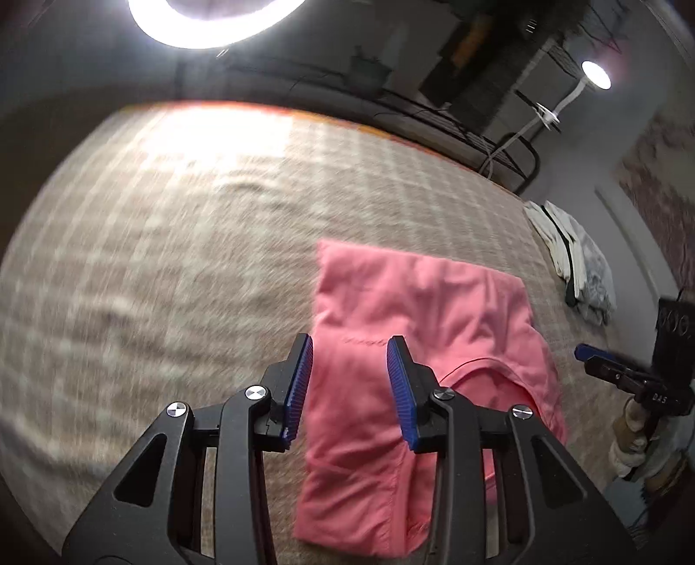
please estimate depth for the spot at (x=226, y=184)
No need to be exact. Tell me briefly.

Roughly 222 mm from the viewpoint.

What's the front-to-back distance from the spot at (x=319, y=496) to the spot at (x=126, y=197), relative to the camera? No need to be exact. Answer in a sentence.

The spot at (x=126, y=197) is 64 mm farther back.

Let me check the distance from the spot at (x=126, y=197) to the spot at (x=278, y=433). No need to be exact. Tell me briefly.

Looks like 248 mm.

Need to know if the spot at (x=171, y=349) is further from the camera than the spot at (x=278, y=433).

Yep

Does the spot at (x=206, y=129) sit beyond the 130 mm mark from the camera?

Yep

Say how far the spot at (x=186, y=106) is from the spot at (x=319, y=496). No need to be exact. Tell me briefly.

Somewhere around 465 mm.

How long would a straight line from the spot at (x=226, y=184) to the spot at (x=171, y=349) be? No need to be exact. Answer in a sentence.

The distance is about 157 mm.

